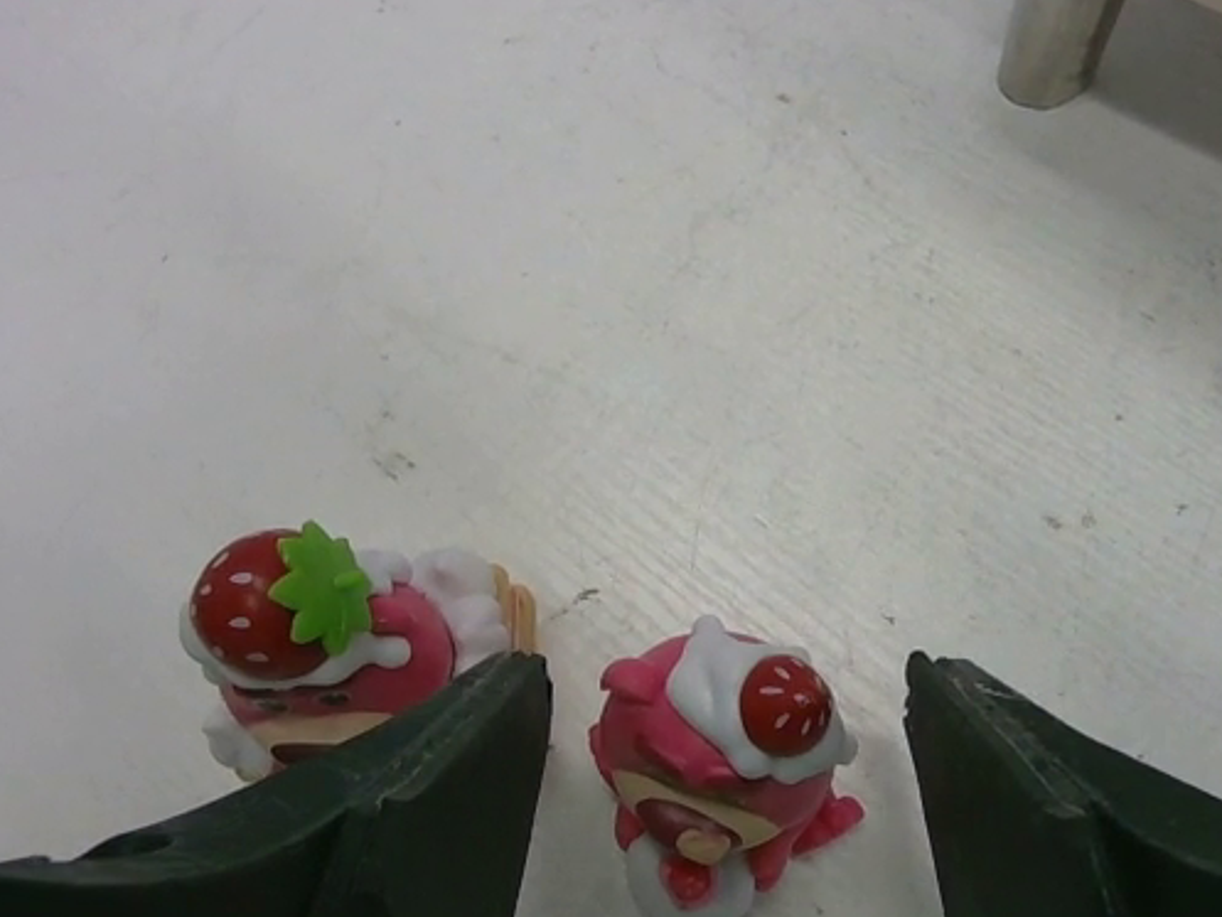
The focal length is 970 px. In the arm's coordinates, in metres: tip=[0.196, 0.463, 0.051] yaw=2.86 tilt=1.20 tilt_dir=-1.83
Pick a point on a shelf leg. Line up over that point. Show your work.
Shelf leg: at (1058, 15)
Spot straight below the gripper: (713, 637)
Error right in the image ≈ 0.073 m
Error up in the image ≈ 0.143 m
Image right, in the arm's axes = (cos(yaw), sin(yaw)) = (cos(2.86), sin(2.86)) = (-0.961, 0.278)
Image up, in the arm's axes = (-sin(yaw), cos(yaw)) = (-0.278, -0.961)
Move = error right · image right + error up · image up = 0.073 · (-0.961, 0.278) + 0.143 · (-0.278, -0.961) = (-0.110, -0.117) m
Target = tip + move = (0.196, 0.463) + (-0.110, -0.117) = (0.086, 0.346) m
Length of the move = √((-0.110)² + (-0.117)²) = 0.161 m
Already lined up (within 0.02 m)? 0.161 ≥ 0.02, so no
